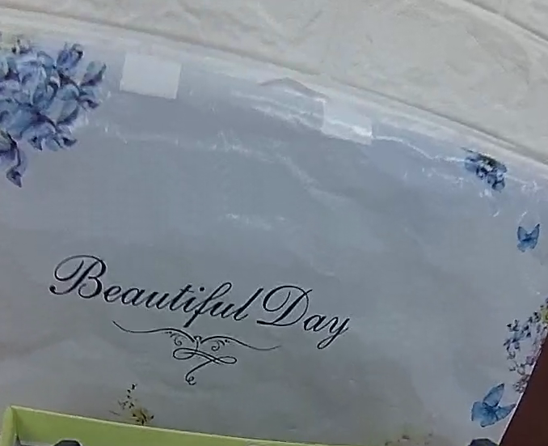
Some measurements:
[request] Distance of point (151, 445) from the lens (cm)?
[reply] Approximately 26.3 centimetres.
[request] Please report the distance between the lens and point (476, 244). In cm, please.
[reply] Approximately 35.0 centimetres.
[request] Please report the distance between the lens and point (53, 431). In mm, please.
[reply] Approximately 251 millimetres.
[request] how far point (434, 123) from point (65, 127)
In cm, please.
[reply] Approximately 20.8 centimetres.
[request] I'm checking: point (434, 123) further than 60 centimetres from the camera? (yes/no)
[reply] No.
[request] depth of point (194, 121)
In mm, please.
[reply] Approximately 301 millimetres.
